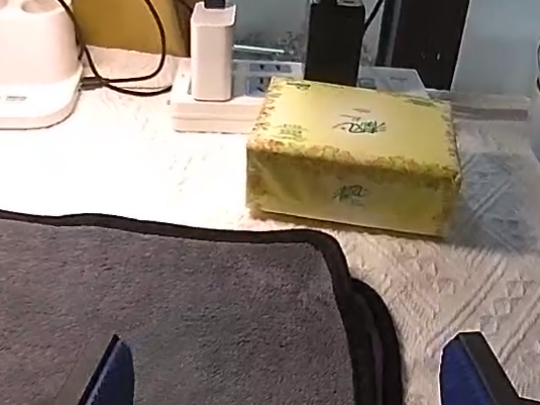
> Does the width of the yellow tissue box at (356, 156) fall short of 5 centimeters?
No.
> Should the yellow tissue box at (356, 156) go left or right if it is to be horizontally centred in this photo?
left
